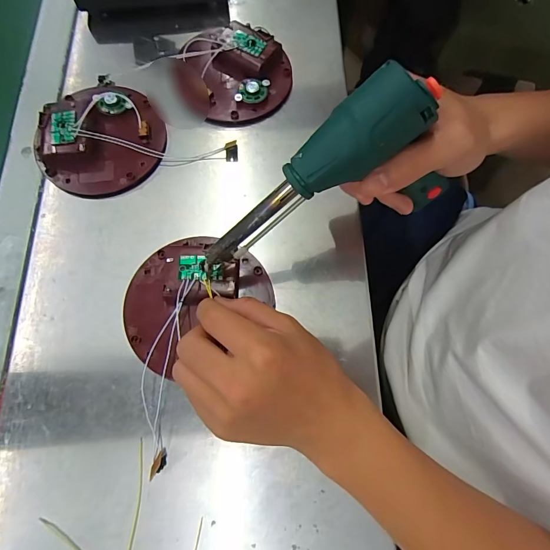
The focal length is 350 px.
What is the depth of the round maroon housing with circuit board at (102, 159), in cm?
33.7
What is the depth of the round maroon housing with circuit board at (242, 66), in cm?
36.1
